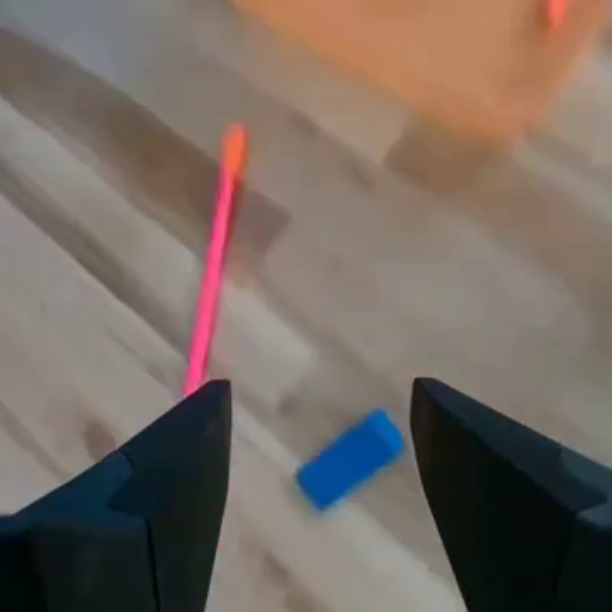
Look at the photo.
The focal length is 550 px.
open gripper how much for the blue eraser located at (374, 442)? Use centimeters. 2.1
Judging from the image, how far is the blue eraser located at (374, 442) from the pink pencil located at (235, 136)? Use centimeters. 16.2
